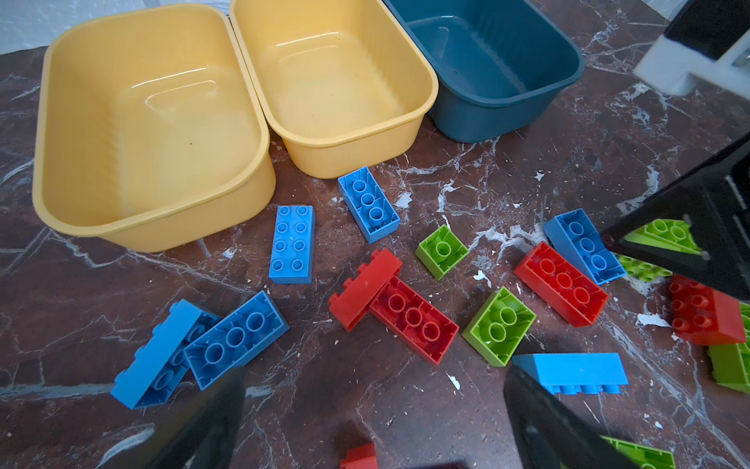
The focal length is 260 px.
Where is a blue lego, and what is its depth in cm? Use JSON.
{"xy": [147, 383], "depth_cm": 17.0}
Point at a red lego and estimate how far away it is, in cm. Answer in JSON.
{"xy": [558, 282], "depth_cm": 22.2}
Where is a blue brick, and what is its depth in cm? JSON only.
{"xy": [373, 212], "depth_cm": 24.3}
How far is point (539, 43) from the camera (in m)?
0.311
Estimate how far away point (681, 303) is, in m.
0.230
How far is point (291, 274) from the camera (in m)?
0.216
